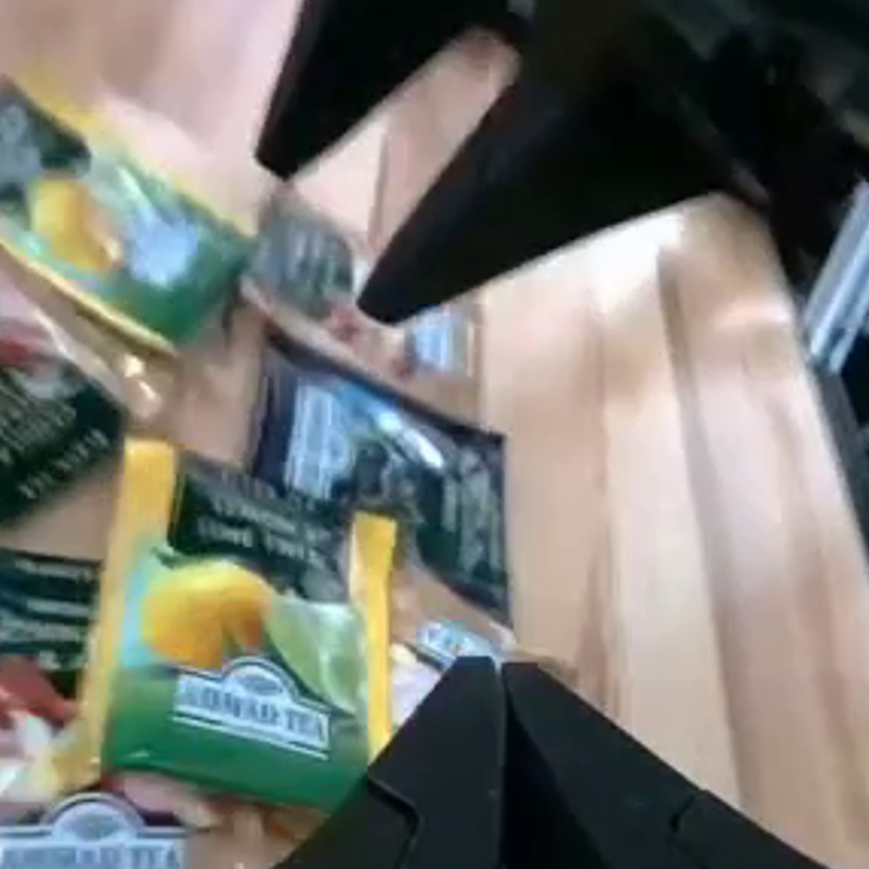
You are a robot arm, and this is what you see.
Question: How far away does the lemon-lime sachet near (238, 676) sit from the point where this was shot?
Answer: Depth: 19.1 cm.

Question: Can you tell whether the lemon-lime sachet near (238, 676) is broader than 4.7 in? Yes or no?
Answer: no

